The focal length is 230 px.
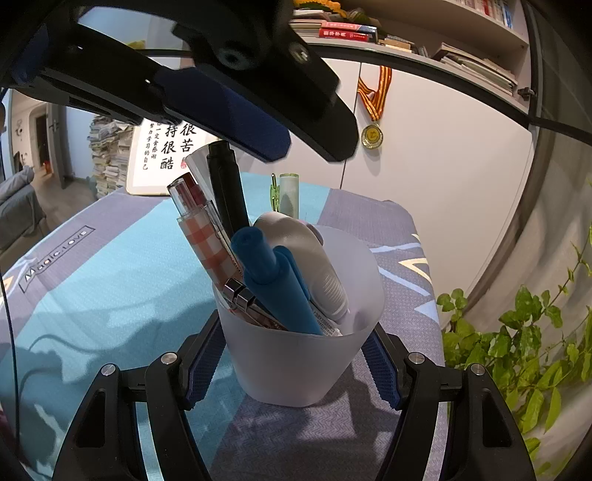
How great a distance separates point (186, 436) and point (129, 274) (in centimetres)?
21.6

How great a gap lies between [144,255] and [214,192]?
0.690 feet

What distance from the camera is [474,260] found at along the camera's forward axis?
0.546 metres

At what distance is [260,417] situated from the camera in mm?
113

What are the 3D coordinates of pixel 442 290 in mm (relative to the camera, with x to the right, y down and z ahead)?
(493, 125, 640)

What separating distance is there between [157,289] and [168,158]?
10.33 inches

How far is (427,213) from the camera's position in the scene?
21.47 inches

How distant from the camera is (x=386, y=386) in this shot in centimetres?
6.9

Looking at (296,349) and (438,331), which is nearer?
(296,349)

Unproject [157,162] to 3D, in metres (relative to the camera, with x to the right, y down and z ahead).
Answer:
(-0.246, -0.162, 0.333)

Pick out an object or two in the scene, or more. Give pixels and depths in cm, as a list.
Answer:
- frosted white cup (296, 366): 8.2 cm
- grey-white correction tape (311, 259): 7.6 cm
- green pen (289, 192): 11.1 cm
- black marker (226, 185): 7.3 cm
- blue marker (270, 278): 5.5 cm
- red checked pen (207, 244): 6.9 cm

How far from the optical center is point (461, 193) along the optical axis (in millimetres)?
474

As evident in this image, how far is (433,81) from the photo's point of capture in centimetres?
35.8

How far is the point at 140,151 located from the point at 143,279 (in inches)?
11.39

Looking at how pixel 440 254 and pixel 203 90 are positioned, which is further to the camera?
pixel 440 254

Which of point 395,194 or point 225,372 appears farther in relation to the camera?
point 395,194

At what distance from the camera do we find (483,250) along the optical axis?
51.8 centimetres

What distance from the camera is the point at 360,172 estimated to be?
0.560 meters
